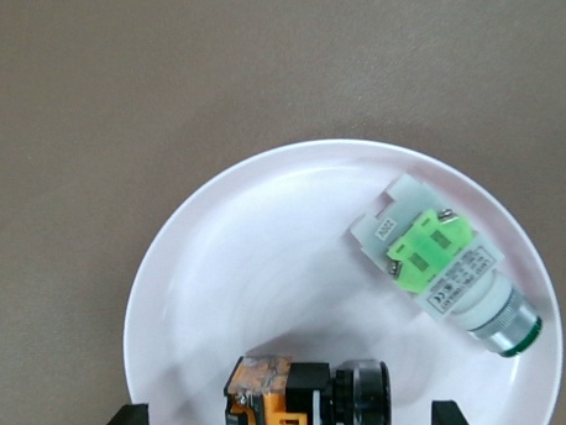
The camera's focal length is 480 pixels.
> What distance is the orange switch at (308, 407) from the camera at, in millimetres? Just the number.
184
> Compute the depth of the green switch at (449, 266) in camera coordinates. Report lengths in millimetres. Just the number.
176
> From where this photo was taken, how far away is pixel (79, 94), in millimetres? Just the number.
219
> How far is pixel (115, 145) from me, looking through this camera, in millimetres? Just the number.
219
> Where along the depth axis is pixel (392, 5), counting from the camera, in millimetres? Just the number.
199
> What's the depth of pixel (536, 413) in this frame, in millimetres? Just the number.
191
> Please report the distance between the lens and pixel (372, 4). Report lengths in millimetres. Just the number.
200
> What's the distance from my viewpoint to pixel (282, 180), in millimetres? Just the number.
205
